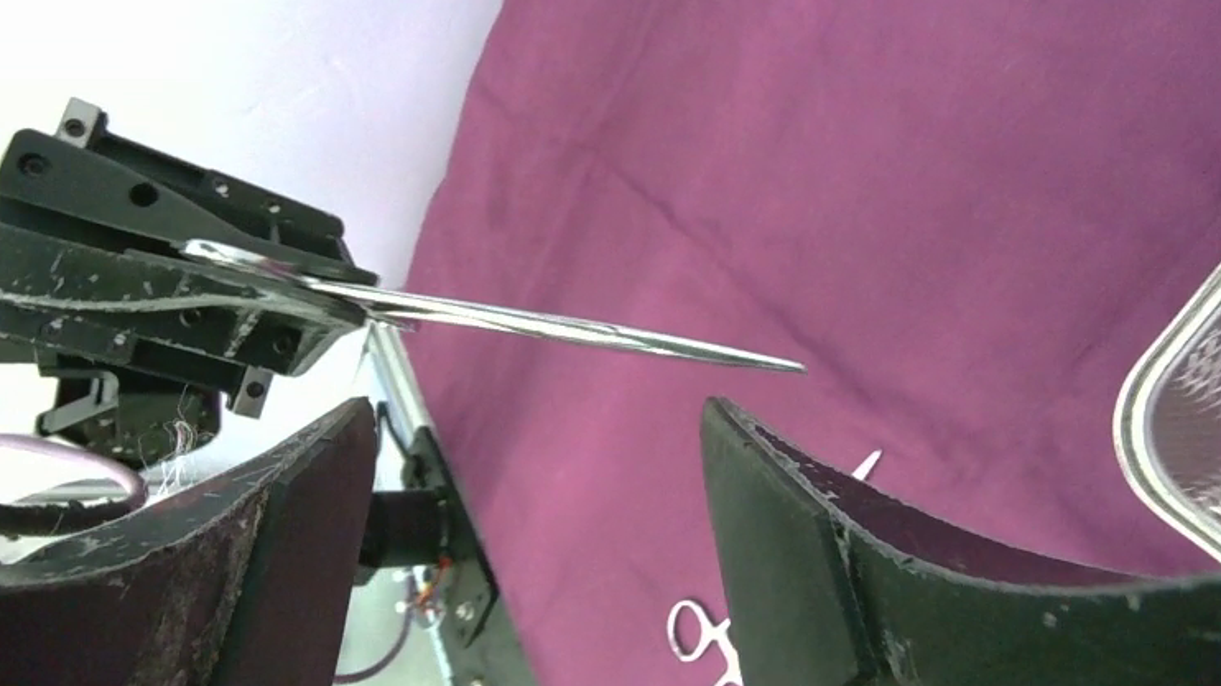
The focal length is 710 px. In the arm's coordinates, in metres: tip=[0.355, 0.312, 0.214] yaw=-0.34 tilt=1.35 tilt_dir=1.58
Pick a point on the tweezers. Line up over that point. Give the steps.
Tweezers: at (390, 305)
Where the gripper would land: (999, 453)
Offset right in the picture ~ -0.043 m
Offset up in the picture ~ 0.031 m
Picture right, in the arm's axes = (cos(yaw), sin(yaw)) = (cos(-0.34), sin(-0.34)) = (0.943, -0.333)
Picture up, in the arm's axes = (-sin(yaw), cos(yaw)) = (0.333, 0.943)
Move = offset right * picture right + offset up * picture up = -0.043 * (0.943, -0.333) + 0.031 * (0.333, 0.943) = (-0.030, 0.044) m
New position = tip + move = (0.355, 0.312) + (-0.030, 0.044) = (0.325, 0.356) m
Distance to move = sqrt((-0.030)**2 + 0.044**2) = 0.053 m
Already lined up (within 0.02 m)? 0.053 >= 0.02, so no
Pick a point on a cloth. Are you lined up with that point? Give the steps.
Cloth: at (856, 142)
Where the gripper would land: (999, 453)
Offset right in the picture ~ -0.036 m
Offset up in the picture ~ 0.140 m
Picture right, in the arm's axes = (cos(yaw), sin(yaw)) = (cos(-0.34), sin(-0.34)) = (0.943, -0.333)
Picture up, in the arm's axes = (-sin(yaw), cos(yaw)) = (0.333, 0.943)
Move = offset right * picture right + offset up * picture up = -0.036 * (0.943, -0.333) + 0.140 * (0.333, 0.943) = (0.013, 0.144) m
New position = tip + move = (0.355, 0.312) + (0.013, 0.144) = (0.368, 0.456) m
Distance to move = sqrt(0.013**2 + 0.144**2) = 0.145 m
Lined up (within 0.02 m)? 0.145 >= 0.02, so no
